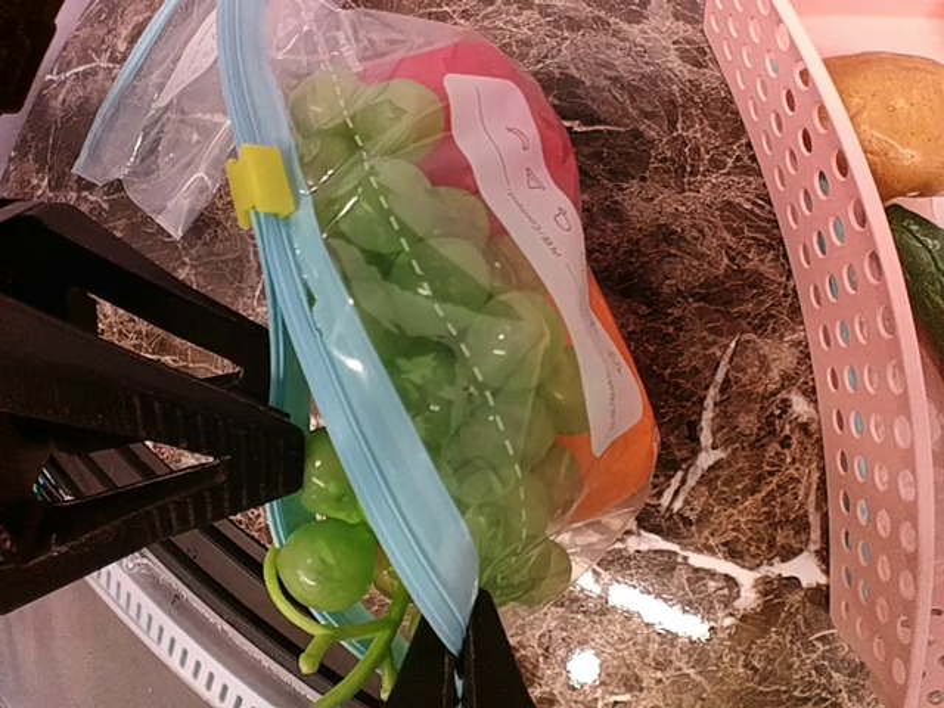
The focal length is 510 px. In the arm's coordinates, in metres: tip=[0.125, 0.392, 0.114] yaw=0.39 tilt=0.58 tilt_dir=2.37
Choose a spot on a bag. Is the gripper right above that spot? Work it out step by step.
Bag: pixel (404, 188)
Going straight down, the gripper lands at: (526, 508)
Error right in the picture ≈ -0.006 m
Error up in the picture ≈ 0.081 m
Picture right, in the arm's axes = (cos(yaw), sin(yaw)) = (cos(0.39), sin(0.39)) = (0.925, 0.380)
Picture up, in the arm's axes = (-sin(yaw), cos(yaw)) = (-0.380, 0.925)
Move = error right * picture right + error up * picture up = -0.006 * (0.925, 0.380) + 0.081 * (-0.380, 0.925) = (-0.036, 0.073) m
Target = tip + move = (0.125, 0.392) + (-0.036, 0.073) = (0.089, 0.465) m
Distance to move = sqrt((-0.036)^2 + 0.073^2) = 0.081 m
Lined up (within 0.02 m)? 0.081 >= 0.02, so no
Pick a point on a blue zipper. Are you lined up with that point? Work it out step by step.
Blue zipper: pixel (415, 516)
Going straight down, the gripper lands at: (526, 508)
Error right in the picture ≈ 0.000 m
Error up in the picture ≈ 0.026 m
Picture right, in the arm's axes = (cos(yaw), sin(yaw)) = (cos(0.39), sin(0.39)) = (0.925, 0.380)
Picture up, in the arm's axes = (-sin(yaw), cos(yaw)) = (-0.380, 0.925)
Move = error right * picture right + error up * picture up = 0.000 * (0.925, 0.380) + 0.026 * (-0.380, 0.925) = (-0.010, 0.024) m
Target = tip + move = (0.125, 0.392) + (-0.010, 0.024) = (0.115, 0.416) m
Distance to move = sqrt((-0.010)^2 + 0.024^2) = 0.026 m
Lined up (within 0.02 m)? 0.026 >= 0.02, so no
